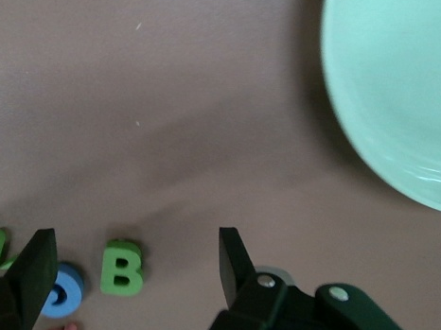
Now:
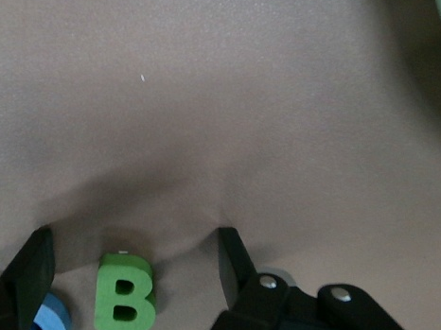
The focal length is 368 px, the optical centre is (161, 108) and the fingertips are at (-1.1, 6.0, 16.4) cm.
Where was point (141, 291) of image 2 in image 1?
[133, 266]
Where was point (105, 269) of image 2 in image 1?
[108, 251]
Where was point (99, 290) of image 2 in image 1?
[104, 265]
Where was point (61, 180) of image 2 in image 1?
[76, 182]
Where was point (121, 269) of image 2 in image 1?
[119, 251]
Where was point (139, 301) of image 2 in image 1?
[131, 273]
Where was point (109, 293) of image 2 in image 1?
[110, 267]
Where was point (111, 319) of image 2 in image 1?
[112, 284]
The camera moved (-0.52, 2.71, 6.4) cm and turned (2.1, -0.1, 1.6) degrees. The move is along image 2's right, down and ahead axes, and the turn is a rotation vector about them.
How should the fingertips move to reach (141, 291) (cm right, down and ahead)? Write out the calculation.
Same point in image 1: (133, 266)
Lens distortion: small
Corrected for the turn = (133, 266) rotated by (-2.1, 0.1, -1.6) degrees = (138, 283)
Shift in y = 283 − 291 = -8 px, too small to triangulate
Estimated depth ≈ 14.6 cm
Right of the camera = (x − centre x) × depth ÷ focal length = (141 − 161) × 14.6 ÷ 368 = -0.8 cm
Down from the camera = (y − centre y) × depth ÷ focal length = (291 − 108) × 14.6 ÷ 368 = 7.3 cm
From the fingertips = (right, down, depth) − fingertips = (-0.8, 7.3, 14.6) − (-1.1, 6.0, 16.4) = (0.3, 1.3, -1.8) cm
If I closed now, would that point be between the fingertips? maybe
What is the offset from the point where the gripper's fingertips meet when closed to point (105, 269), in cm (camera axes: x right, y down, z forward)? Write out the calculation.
Same point in image 1: (108, 251)
Lens distortion: small
Corrected for the turn = (108, 251) rotated by (-2.1, 0.1, -1.6) degrees = (112, 268)
Shift in x = 112 − 105 = 7 px, too small to triangulate
Estimated depth ≈ 14.5 cm
Right of the camera = (x − centre x) × depth ÷ focal length = (105 − 161) × 14.5 ÷ 368 = -2.2 cm
Down from the camera = (y − centre y) × depth ÷ focal length = (269 − 108) × 14.5 ÷ 368 = 6.3 cm
From the fingertips = (right, down, depth) − fingertips = (-2.2, 6.3, 14.5) − (-1.1, 6.0, 16.4) = (-1.1, 0.3, -1.9) cm
If I closed now, would that point be between the fingertips? yes
